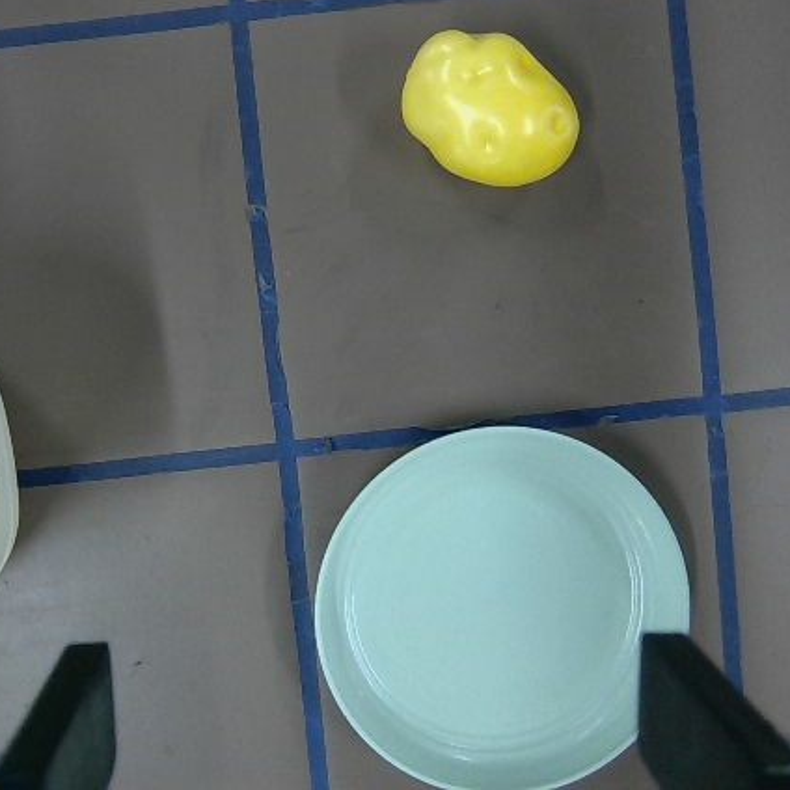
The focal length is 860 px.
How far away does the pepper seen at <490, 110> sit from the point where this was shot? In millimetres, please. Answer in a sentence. The camera is separated from the pepper seen at <490, 110> by 427 mm.
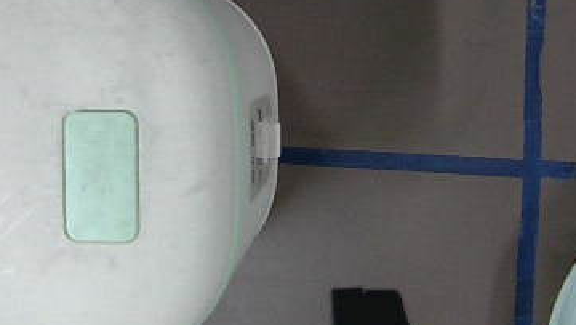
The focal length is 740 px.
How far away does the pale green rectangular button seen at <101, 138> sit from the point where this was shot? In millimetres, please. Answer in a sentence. The camera is separated from the pale green rectangular button seen at <101, 138> by 251 mm.
